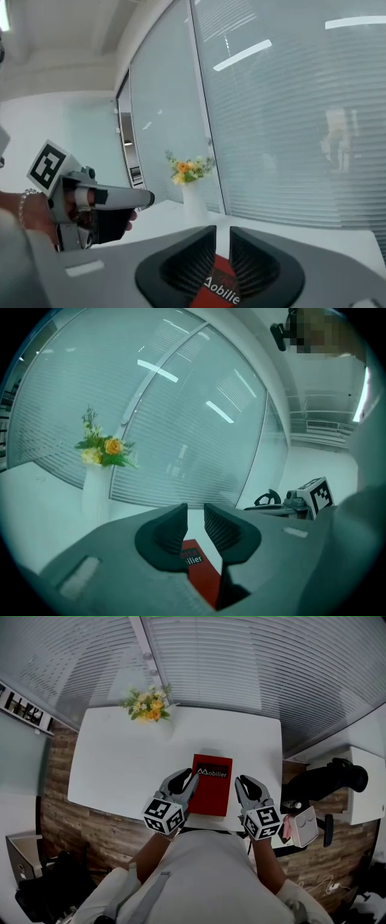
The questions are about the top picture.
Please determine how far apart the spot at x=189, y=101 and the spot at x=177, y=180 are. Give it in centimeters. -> 44.5 cm.
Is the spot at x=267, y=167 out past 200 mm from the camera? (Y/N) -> Y.
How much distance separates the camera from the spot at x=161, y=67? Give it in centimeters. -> 89.1 cm.
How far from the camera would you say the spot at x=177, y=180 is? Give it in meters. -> 0.462 m.
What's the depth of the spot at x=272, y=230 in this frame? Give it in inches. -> 14.3 in.
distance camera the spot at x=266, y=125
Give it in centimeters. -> 40.9 cm.
